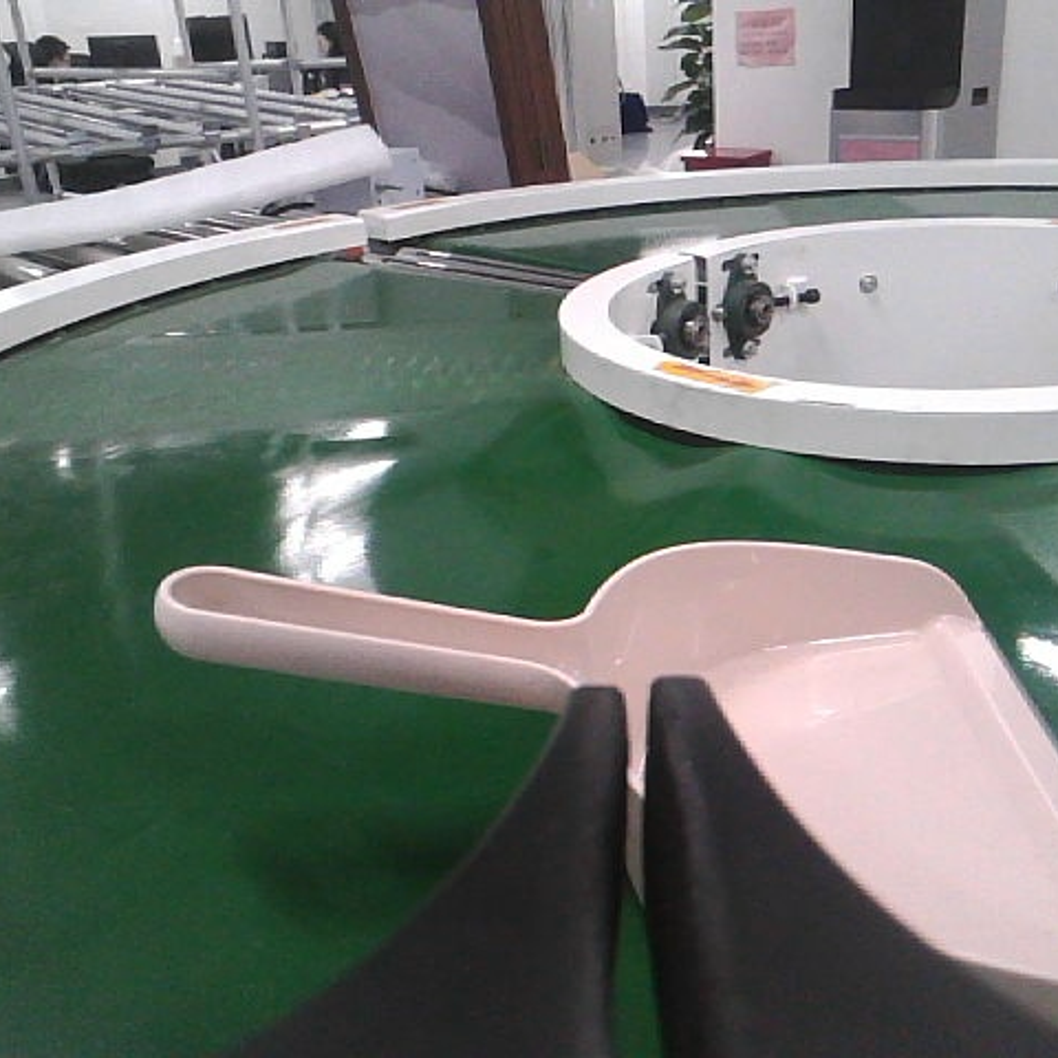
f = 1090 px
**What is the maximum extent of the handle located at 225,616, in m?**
Approx. 0.125 metres.

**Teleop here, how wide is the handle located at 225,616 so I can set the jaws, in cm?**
Approx. 2.8 centimetres.

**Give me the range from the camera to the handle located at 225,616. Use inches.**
Approx. 12.4 inches.

